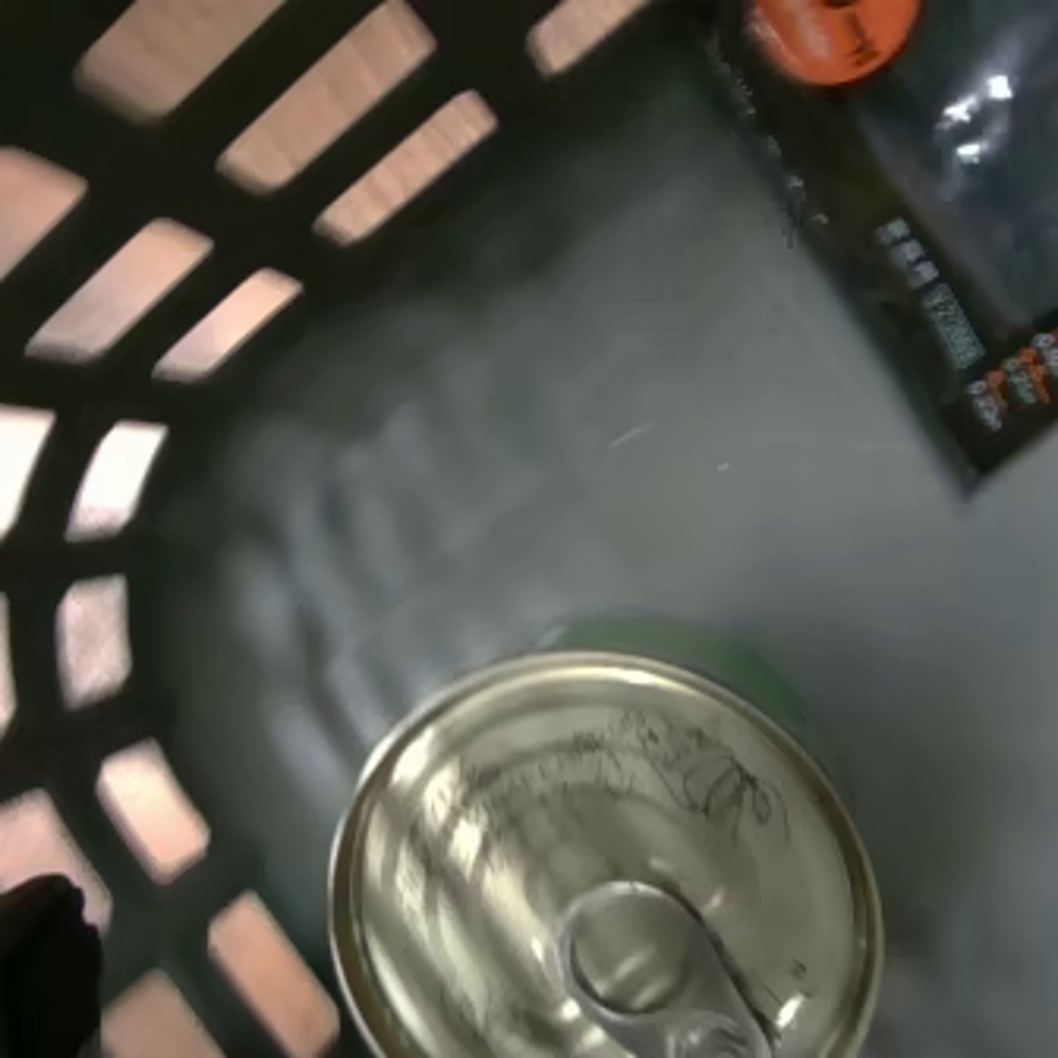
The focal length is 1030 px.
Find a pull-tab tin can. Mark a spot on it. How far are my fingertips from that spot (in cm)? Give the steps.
Where the fingertips would meet: pixel (595, 930), depth ≈ 9.5 cm
Pull-tab tin can: pixel (609, 930), depth ≈ 13.3 cm
Ahead = object depth - fingertip depth = 13.3 - 9.5 = 3.8 cm
Right of the fingertips ≈ 0.1 cm
Down from the fingertips ≈ 1.3 cm
Distance = √(ahead² + right² + down²) = √(3.8² + 0.1² + 1.3²) = 4.0 cm
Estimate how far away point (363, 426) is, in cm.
16.1
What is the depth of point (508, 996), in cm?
13.6
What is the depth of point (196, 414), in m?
0.15
